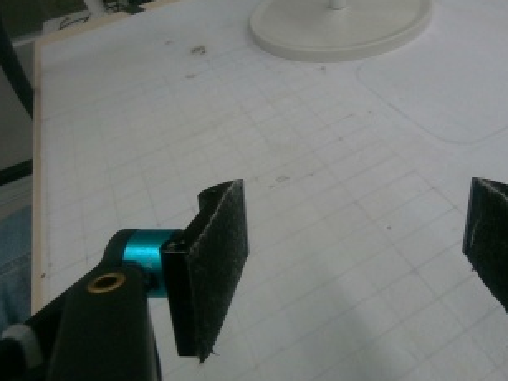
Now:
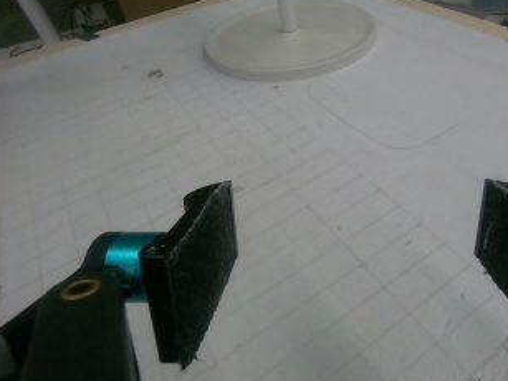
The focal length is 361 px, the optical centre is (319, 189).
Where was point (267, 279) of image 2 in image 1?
[311, 278]
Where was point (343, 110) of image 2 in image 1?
[394, 96]
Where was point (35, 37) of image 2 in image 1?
[83, 7]
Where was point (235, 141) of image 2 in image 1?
[280, 126]
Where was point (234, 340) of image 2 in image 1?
[276, 342]
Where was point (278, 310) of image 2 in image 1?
[323, 313]
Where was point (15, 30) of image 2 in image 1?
[65, 0]
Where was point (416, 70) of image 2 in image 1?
[476, 54]
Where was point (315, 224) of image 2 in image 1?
[363, 222]
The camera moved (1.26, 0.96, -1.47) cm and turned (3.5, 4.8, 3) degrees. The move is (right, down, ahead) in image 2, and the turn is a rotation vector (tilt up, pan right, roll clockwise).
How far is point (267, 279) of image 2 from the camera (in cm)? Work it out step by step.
In image 1: (311, 278)
Lens distortion: small
With the camera's turn undone = (311, 278) rotated by (-3.5, -4.8, -3) degrees = (286, 303)
Disparity in y = 303 - 279 = 24 px
Pixels from centre = 303 - 189 = 114 px
Depth = (focal length · move down - pixels from centre · move ahead) / disparity = (361 · 0.96 - 114 · (-1.47)) / 24 = (346.56 - (-167.58)) / 24 = 514.14 / 24 = 21.4 cm
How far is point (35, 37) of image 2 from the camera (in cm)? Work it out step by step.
In image 1: (83, 7)
Lens distortion: small
With the camera's turn undone = (83, 7) rotated by (-3.5, -4.8, -3) degrees = (36, 37)
Disparity in x = 36 - 35 = 1 px, too small to triangulate
Depth ≈ 201.8 cm
